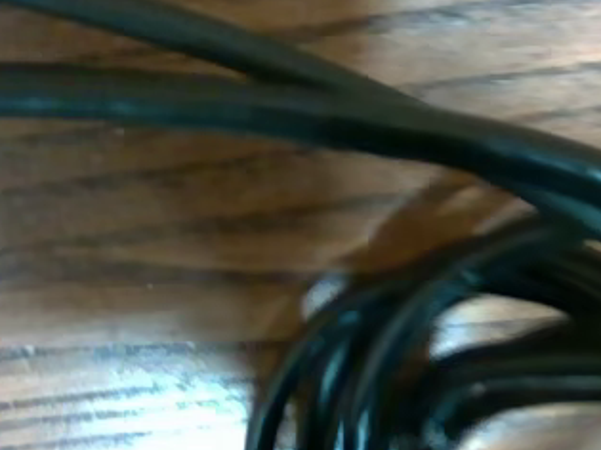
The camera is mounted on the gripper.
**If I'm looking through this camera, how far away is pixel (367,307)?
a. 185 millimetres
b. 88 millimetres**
b. 88 millimetres

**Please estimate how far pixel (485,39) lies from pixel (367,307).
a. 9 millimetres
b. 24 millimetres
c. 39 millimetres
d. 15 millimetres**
c. 39 millimetres

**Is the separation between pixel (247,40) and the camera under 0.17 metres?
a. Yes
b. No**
a. Yes

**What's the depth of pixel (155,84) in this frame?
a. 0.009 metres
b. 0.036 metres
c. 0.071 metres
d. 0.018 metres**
c. 0.071 metres

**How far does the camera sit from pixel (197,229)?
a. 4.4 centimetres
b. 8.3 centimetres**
b. 8.3 centimetres

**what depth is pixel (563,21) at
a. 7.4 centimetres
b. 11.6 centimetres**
a. 7.4 centimetres

